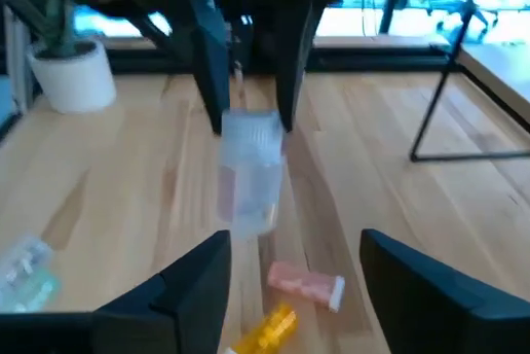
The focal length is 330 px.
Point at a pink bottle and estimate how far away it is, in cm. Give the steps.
Location: (318, 287)
Opposite edges: (268, 276), (342, 295)
Span in pixels = sqrt((342 - 268)^2 + (295 - 276)^2) = 76 px
Physical span: about 6.3 cm
Distance from the camera = focal length * physical span / span in pixels = 330 * 6.3 / 76 = 27.4 cm
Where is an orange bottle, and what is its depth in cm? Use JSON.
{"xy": [261, 338], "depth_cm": 24.7}
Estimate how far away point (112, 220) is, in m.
0.336
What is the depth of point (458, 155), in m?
0.432
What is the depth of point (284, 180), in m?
0.388
